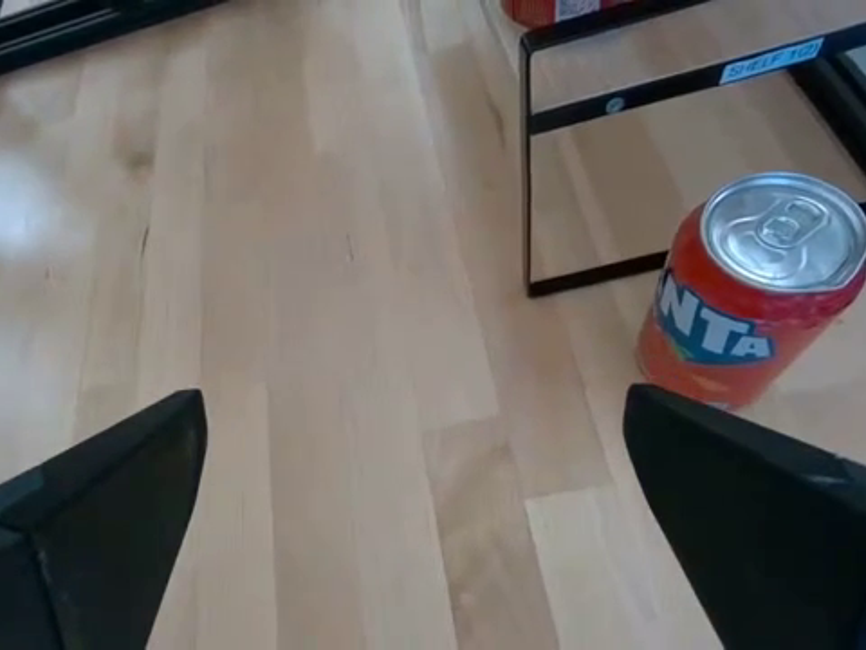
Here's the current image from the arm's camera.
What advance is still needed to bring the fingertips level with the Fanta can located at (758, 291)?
0.108 m
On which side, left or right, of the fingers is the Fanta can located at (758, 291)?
right
